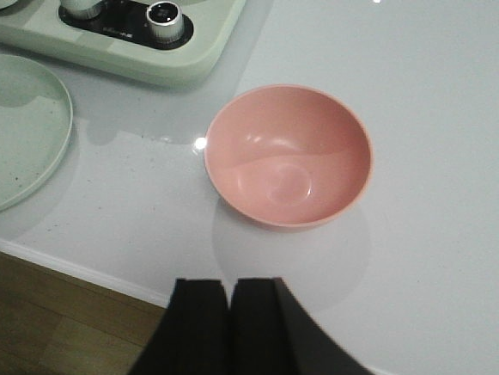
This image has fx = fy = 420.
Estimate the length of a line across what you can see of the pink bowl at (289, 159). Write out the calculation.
True size ≈ 13.2 cm
Edge pixels: (205, 156), (371, 156)
Apparent size = 371 − 205 = 166 px
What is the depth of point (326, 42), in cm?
47.1
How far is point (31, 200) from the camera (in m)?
0.383
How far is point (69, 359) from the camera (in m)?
1.059
